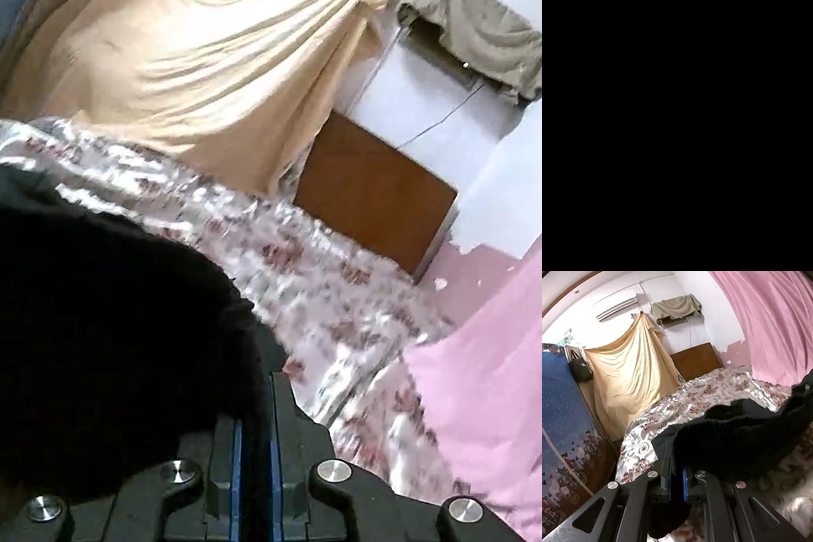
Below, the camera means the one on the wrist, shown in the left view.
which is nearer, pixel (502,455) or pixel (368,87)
pixel (502,455)
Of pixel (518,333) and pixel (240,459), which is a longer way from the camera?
pixel (518,333)
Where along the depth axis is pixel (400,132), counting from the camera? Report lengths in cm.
approximately 196.3 centimeters
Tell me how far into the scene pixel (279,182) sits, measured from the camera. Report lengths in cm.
approximately 194.3 centimeters
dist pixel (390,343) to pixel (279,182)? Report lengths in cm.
approximately 112.0 centimeters
